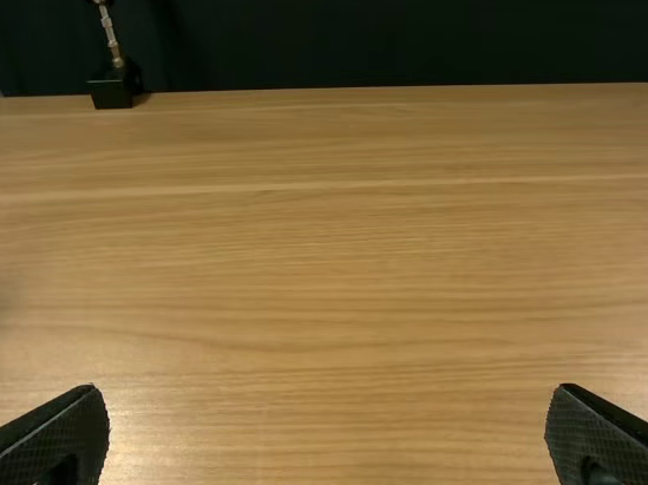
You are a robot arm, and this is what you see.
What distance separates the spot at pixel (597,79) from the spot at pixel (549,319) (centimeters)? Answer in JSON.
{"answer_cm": 52.0}
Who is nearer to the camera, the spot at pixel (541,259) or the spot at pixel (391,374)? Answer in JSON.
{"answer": "spot at pixel (391,374)"}
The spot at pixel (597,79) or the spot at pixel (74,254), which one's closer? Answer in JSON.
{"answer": "spot at pixel (74,254)"}
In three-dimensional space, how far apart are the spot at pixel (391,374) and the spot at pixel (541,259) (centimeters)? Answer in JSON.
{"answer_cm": 15.6}
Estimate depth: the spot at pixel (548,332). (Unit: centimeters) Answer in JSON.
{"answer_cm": 28.2}
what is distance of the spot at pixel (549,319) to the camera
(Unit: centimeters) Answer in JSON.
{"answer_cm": 29.0}
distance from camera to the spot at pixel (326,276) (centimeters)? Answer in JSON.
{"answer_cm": 32.1}
